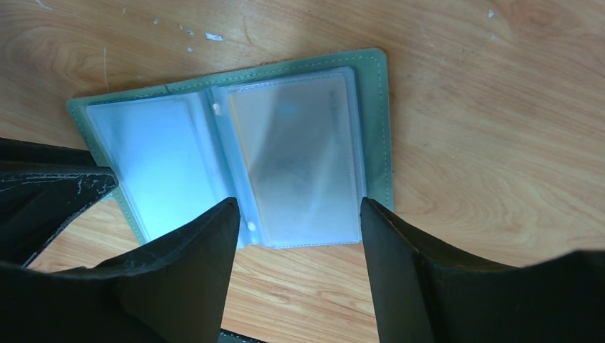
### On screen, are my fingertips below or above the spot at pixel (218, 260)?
above

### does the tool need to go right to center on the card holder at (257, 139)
no

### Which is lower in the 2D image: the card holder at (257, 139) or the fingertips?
the fingertips

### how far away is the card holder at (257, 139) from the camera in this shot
~15.4 centimetres

